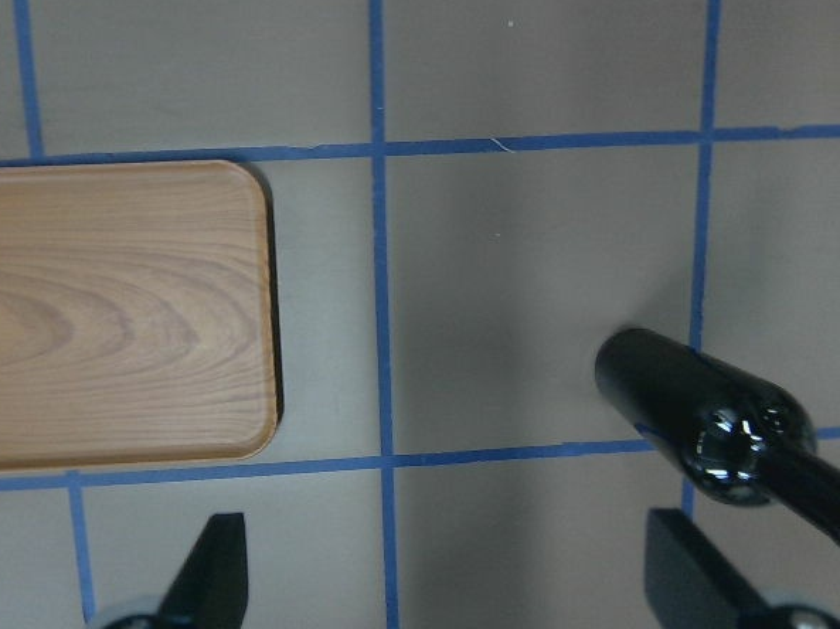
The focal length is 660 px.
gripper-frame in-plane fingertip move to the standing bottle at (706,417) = right: 16 centimetres and down: 3 centimetres
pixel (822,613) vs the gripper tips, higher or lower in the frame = lower
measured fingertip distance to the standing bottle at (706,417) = 25 centimetres
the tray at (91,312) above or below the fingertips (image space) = above
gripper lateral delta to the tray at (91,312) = left: 23 centimetres
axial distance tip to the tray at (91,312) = 33 centimetres
